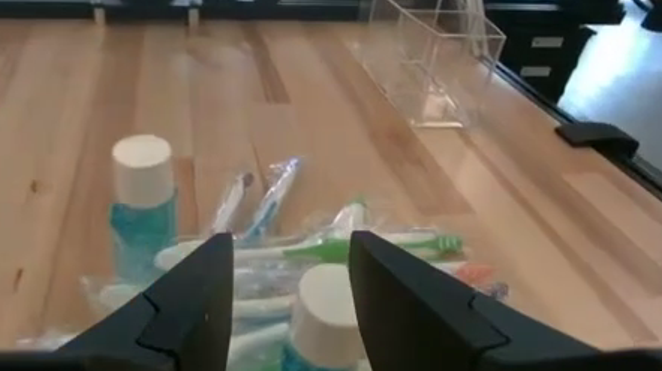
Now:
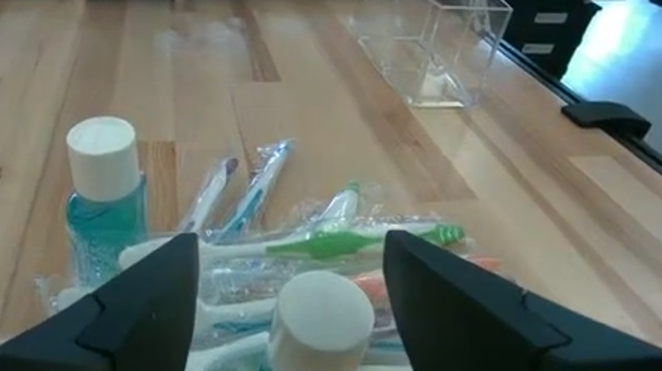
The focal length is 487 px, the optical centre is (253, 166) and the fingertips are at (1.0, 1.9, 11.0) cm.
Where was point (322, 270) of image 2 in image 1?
[337, 265]
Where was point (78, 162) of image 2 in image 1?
[121, 174]
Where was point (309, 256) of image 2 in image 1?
[321, 259]
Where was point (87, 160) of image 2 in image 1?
[129, 172]
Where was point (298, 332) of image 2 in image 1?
[318, 312]
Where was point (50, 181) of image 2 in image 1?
[81, 194]
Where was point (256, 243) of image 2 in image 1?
[273, 247]
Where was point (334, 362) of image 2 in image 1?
[346, 337]
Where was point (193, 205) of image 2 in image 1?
[214, 214]
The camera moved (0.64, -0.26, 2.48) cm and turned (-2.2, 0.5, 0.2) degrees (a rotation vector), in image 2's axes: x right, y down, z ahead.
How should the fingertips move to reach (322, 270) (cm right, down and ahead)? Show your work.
Same point in image 1: (337, 265)
Lens distortion: small
With the camera's turn undone = (337, 265) rotated by (2.2, -0.5, -0.2) degrees = (332, 245)
Disparity in y = 245 - 270 = -25 px
Pixels from centre = 245 - 166 = 79 px
Depth = (focal length × move down - pixels from centre × move ahead) / disparity = (487 × (-0.26) - 79 × 2.48) / (-25) = (-126.62 - 195.92) / (-25) = -322.54 / (-25) = 12.9 cm
Right of the camera = (x - centre x) × depth / focal length = (322 - 253) × 12.9 / 487 = 1.8 cm
Down from the camera = (y - centre y) × depth / focal length = (270 - 166) × 12.9 / 487 = 2.8 cm
From the fingertips = (right, down, depth) - fingertips = (1.8, 2.8, 12.9) - (1.0, 1.9, 11.0) = (0.8, 0.9, 1.9) cm
Between the fingers? no
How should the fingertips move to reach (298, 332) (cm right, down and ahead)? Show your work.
Same point in image 1: (318, 312)
Lens distortion: small
With the camera's turn undone = (318, 312) rotated by (2.2, -0.5, -0.2) degrees = (313, 291)
Disparity in y = 291 - 332 = -41 px
Pixels from centre = 291 - 166 = 125 px
Depth = (focal length × move down - pixels from centre × move ahead) / disparity = (487 × (-0.26) - 125 × 2.48) / (-41) = (-126.62 - 310) / (-41) = -436.62 / (-41) = 10.6 cm
Right of the camera = (x - centre x) × depth / focal length = (298 - 253) × 10.6 / 487 = 1.0 cm
Down from the camera = (y - centre y) × depth / focal length = (332 - 166) × 10.6 / 487 = 3.6 cm
From the fingertips = (right, down, depth) - fingertips = (1.0, 3.6, 10.6) - (1.0, 1.9, 11.0) = (0.0, 1.7, -0.4) cm
Between the fingers? maybe
